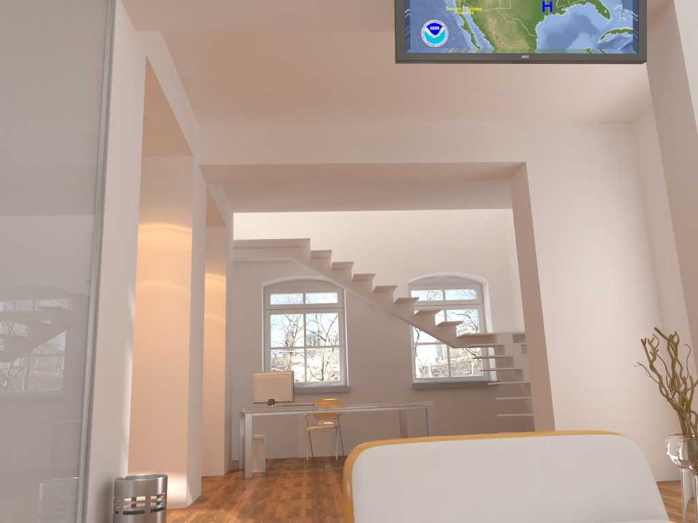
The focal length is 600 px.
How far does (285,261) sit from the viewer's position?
9542mm

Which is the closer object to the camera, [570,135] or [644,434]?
[644,434]

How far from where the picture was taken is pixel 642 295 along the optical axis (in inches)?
223

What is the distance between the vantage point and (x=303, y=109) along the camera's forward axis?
5.52 m

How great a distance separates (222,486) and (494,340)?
4.27 m

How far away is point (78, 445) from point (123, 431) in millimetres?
581

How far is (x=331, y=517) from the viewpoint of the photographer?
4.19 meters

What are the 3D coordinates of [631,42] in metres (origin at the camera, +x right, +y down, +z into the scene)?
(1.55, -1.20, 3.32)

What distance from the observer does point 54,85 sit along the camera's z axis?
97.4 inches

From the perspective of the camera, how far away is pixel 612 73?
201 inches

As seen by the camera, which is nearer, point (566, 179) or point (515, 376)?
point (566, 179)

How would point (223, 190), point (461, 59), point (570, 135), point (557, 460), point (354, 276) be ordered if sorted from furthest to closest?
point (354, 276)
point (223, 190)
point (570, 135)
point (461, 59)
point (557, 460)

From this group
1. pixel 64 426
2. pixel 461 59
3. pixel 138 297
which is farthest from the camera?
pixel 138 297

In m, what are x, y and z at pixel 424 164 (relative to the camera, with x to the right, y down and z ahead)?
(0.73, -0.94, 5.86)

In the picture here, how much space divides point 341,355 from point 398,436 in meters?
1.53

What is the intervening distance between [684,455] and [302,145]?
160 inches

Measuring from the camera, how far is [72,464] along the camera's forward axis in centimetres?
258

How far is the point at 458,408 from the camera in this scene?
9.19 m

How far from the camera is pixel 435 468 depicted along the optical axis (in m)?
1.71

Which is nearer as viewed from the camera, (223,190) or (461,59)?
(461,59)

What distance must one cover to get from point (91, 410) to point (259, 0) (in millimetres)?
2339

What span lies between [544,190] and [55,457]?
4.82 m

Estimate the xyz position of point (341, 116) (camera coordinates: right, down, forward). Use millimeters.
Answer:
(-67, -1364, 5691)
